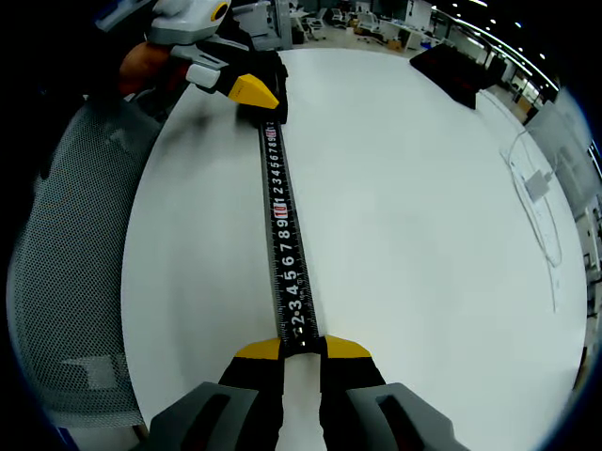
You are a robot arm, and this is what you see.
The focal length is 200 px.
The surface at (440, 291) sits 0.134 metres from the camera.
Measured from the camera, the surface at (221, 328) is 0.130 metres away.
Comparing the surface at (406, 117) and the surface at (414, 362), the smaller distance from the camera belongs to the surface at (414, 362).
Of the surface at (428, 296) and the surface at (461, 198), the camera is farther from the surface at (461, 198).
